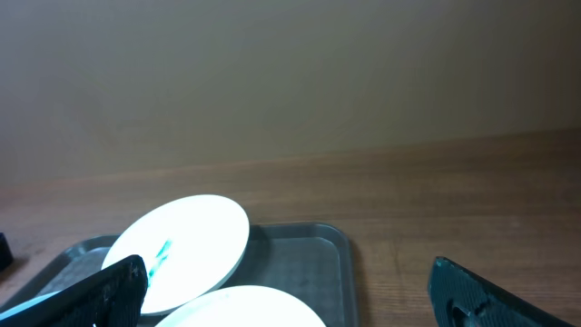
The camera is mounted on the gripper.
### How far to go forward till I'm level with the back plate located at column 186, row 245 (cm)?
~23.7cm.

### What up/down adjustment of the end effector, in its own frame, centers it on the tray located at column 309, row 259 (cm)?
18.0cm down.

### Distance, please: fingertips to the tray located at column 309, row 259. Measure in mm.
~270mm.

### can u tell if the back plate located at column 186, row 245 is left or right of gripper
Left.

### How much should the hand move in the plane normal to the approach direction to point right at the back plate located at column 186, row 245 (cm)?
13.7cm to the left / 19.2cm down.

